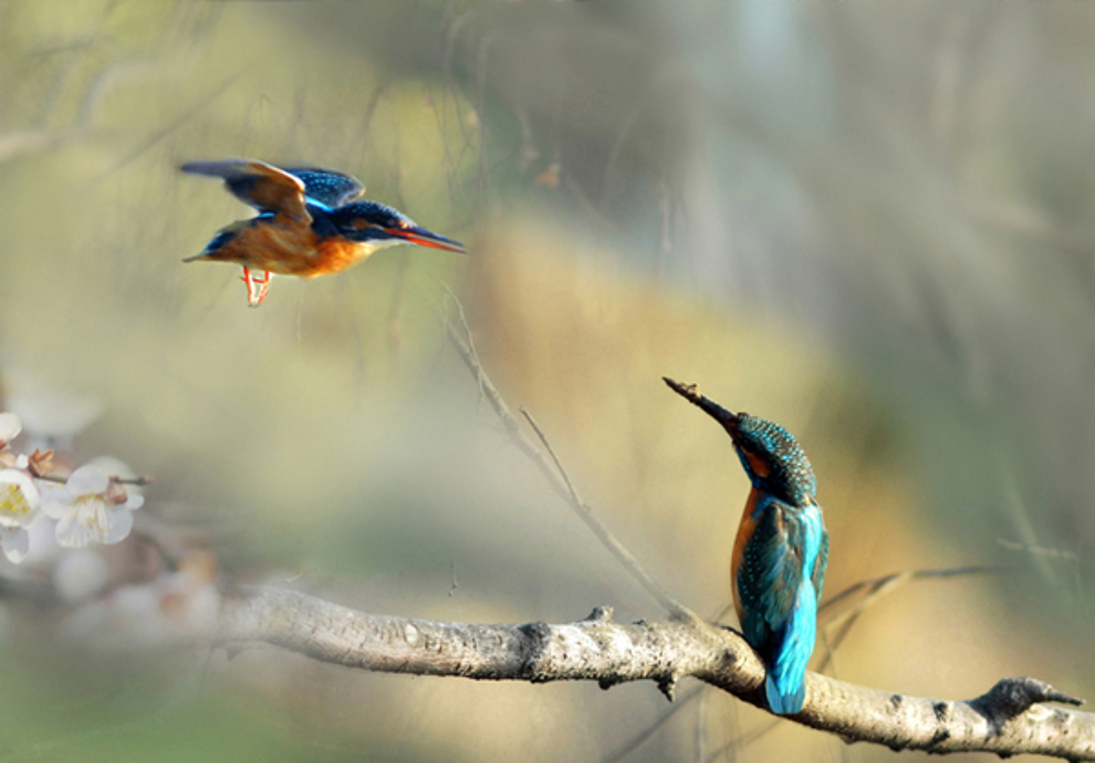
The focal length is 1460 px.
Estimate depth: the perched kingfisher seen at <774, 550>.
0.608 m.
Would a 0.06 m slot accommodate the perched kingfisher seen at <774, 550> widthwise? Answer yes or no.
Yes.
Roughly how far is the perched kingfisher seen at <774, 550> from the thin twig seen at <564, 488> in the actual scene?
0.092 m.
